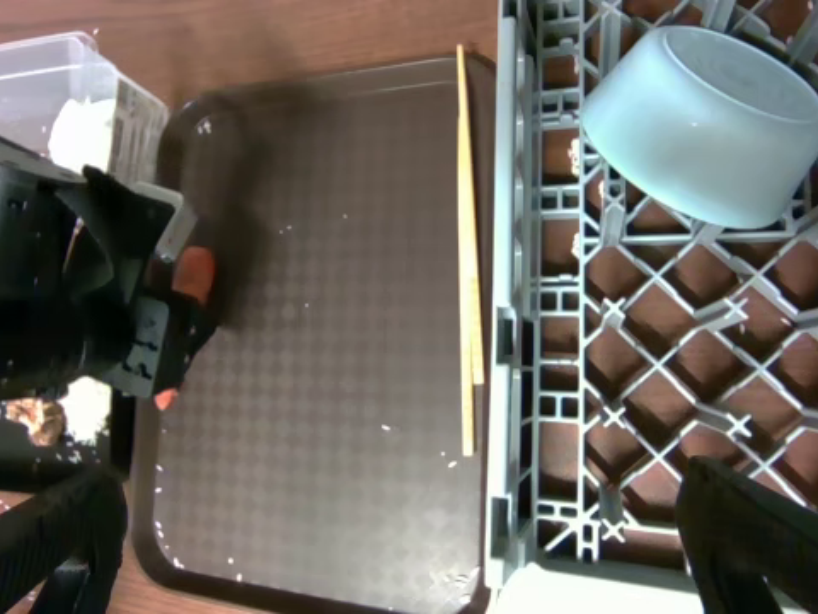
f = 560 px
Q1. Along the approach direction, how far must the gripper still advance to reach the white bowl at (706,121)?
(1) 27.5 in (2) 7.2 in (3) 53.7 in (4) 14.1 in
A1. (2) 7.2 in

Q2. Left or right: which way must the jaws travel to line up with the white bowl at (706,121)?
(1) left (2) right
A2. (2) right

